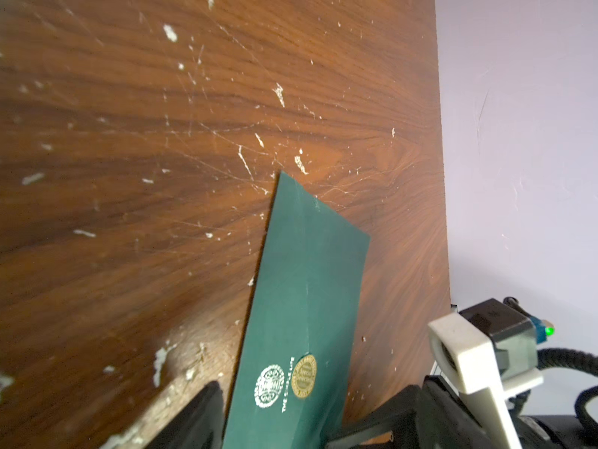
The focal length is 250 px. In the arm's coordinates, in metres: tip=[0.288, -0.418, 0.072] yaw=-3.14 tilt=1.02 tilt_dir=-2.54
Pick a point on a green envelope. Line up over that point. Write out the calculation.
Green envelope: at (291, 388)
Going straight down, the gripper lands at: (242, 357)
Offset right in the image ≈ 0.036 m
Offset up in the image ≈ -0.028 m
Image right, in the arm's axes = (cos(yaw), sin(yaw)) = (cos(-3.14), sin(-3.14)) = (-1.000, -0.002)
Image up, in the arm's axes = (-sin(yaw), cos(yaw)) = (0.002, -1.000)
Move = offset right * image right + offset up * image up = 0.036 * (-1.000, -0.002) + (-0.028) * (0.002, -1.000) = (-0.036, 0.028) m
New position = tip + move = (0.288, -0.418) + (-0.036, 0.028) = (0.252, -0.390) m
Length of the move = sqrt((-0.036)^2 + 0.028^2) = 0.046 m
Lined up before moving (within 0.02 m)? 0.046 >= 0.02, so no
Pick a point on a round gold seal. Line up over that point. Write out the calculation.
Round gold seal: at (306, 368)
Going straight down, the gripper lands at: (242, 357)
Offset right in the image ≈ 0.049 m
Offset up in the image ≈ -0.021 m
Image right, in the arm's axes = (cos(yaw), sin(yaw)) = (cos(-3.14), sin(-3.14)) = (-1.000, -0.002)
Image up, in the arm's axes = (-sin(yaw), cos(yaw)) = (0.002, -1.000)
Move = offset right * image right + offset up * image up = 0.049 * (-1.000, -0.002) + (-0.021) * (0.002, -1.000) = (-0.049, 0.021) m
New position = tip + move = (0.288, -0.418) + (-0.049, 0.021) = (0.239, -0.397) m
Length of the move = sqrt((-0.049)^2 + 0.021^2) = 0.053 m
Lined up before moving (within 0.02 m)? 0.053 >= 0.02, so no
